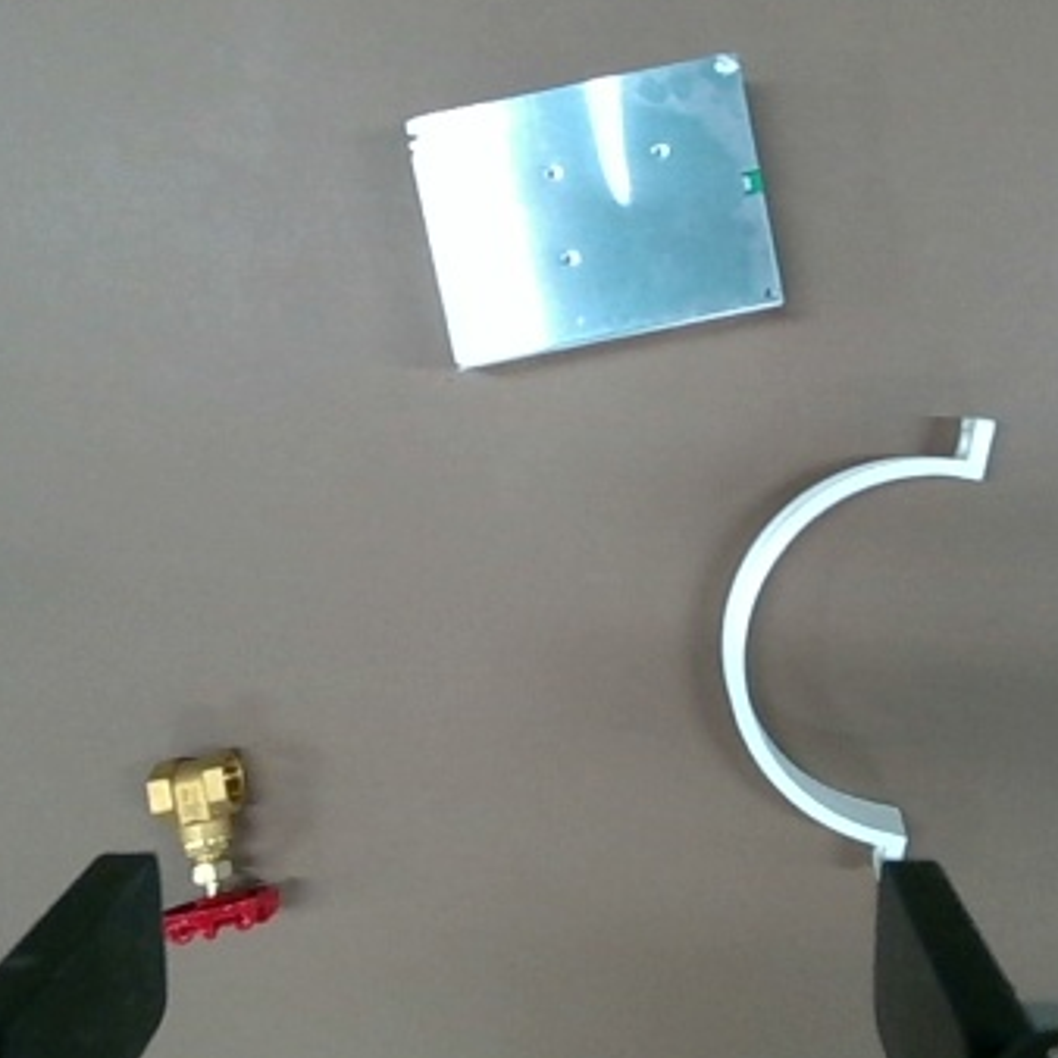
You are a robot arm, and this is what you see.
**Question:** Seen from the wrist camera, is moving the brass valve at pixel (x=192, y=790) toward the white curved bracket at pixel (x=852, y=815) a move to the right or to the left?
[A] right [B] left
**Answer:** A

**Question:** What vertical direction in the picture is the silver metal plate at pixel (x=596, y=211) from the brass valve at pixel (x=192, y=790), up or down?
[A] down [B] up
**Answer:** B

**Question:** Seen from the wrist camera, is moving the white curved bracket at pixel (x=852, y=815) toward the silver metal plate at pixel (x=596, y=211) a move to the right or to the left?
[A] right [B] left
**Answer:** B

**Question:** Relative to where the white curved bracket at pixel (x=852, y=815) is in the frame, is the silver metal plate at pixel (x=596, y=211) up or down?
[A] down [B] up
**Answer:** B

